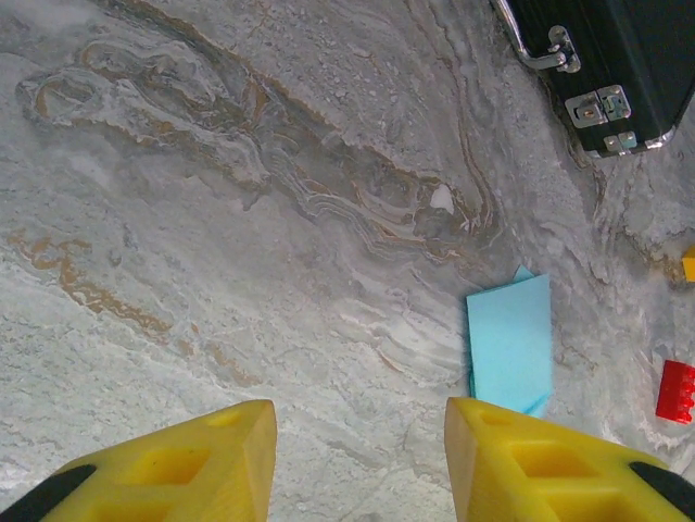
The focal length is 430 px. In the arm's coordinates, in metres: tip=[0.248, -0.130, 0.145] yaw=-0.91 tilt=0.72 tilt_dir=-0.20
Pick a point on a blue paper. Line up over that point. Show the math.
Blue paper: at (510, 328)
Where the gripper would land: (206, 334)
Offset right in the picture ≈ 0.227 m
Offset up in the picture ≈ -0.018 m
Picture right, in the arm's axes = (cos(yaw), sin(yaw)) = (cos(-0.91), sin(-0.91)) = (0.614, -0.790)
Picture up, in the arm's axes = (-sin(yaw), cos(yaw)) = (0.790, 0.614)
Move = offset right · picture right + offset up · picture up = 0.227 · (0.614, -0.790) + (-0.018) · (0.790, 0.614) = (0.125, -0.190) m
Target = tip + move = (0.248, -0.130) + (0.125, -0.190) = (0.373, -0.320) m
Length of the move = √(0.125² + (-0.190)²) = 0.227 m
Lined up before the move (within 0.02 m)? 0.227 ≥ 0.02, so no
